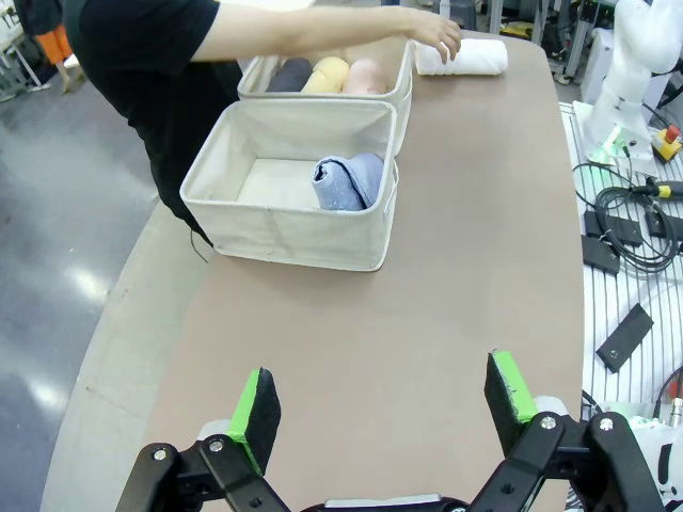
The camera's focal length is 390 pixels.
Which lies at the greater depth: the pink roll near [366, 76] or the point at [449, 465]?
The pink roll near [366, 76].
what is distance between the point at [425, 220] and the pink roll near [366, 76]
319 mm.
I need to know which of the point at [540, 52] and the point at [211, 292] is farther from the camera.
The point at [540, 52].
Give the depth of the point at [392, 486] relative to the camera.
423 mm.
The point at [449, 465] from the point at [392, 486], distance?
77 mm.
